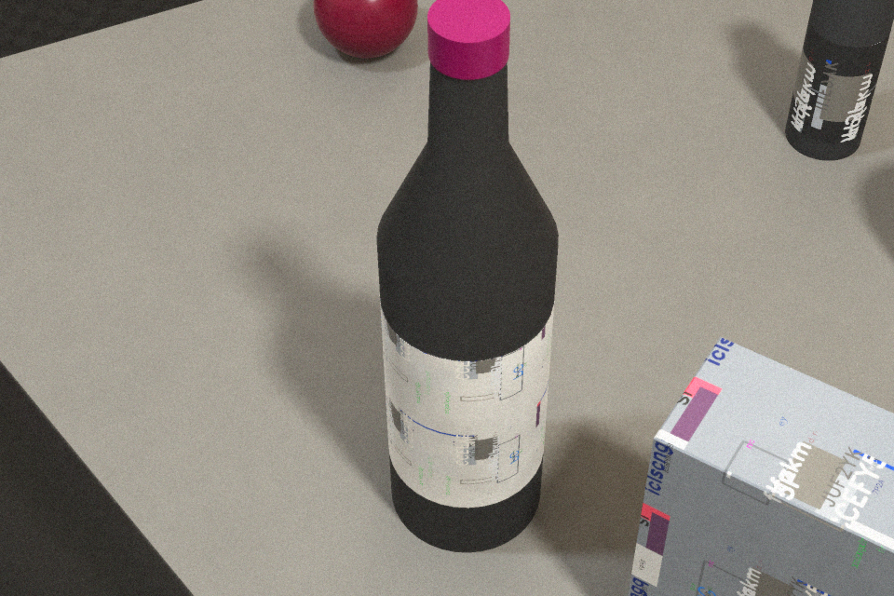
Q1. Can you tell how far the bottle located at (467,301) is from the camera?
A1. 0.608 metres

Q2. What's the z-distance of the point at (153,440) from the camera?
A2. 0.795 metres

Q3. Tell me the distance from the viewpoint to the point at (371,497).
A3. 0.770 metres

